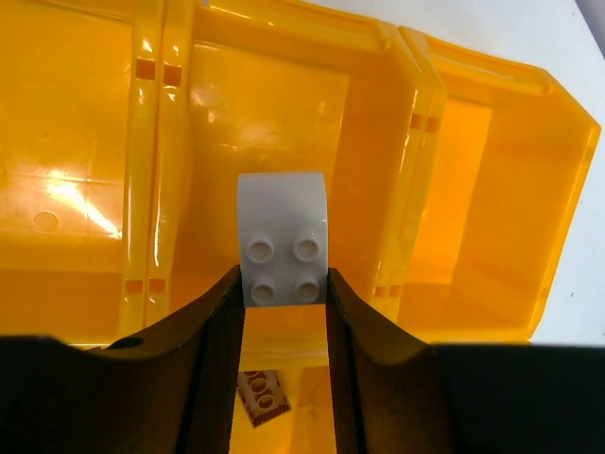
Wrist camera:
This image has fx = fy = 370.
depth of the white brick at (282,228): 129 mm.
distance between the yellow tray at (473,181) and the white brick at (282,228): 211 mm.
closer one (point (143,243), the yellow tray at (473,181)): Point (143,243).
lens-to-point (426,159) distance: 182 mm.
